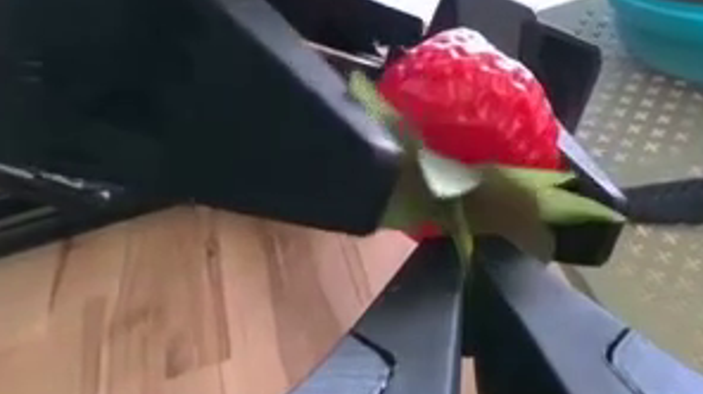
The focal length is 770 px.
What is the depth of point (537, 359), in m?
0.070
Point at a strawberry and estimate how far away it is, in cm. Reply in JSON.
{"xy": [461, 91], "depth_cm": 11.7}
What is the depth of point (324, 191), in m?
0.095
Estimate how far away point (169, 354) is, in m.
0.507
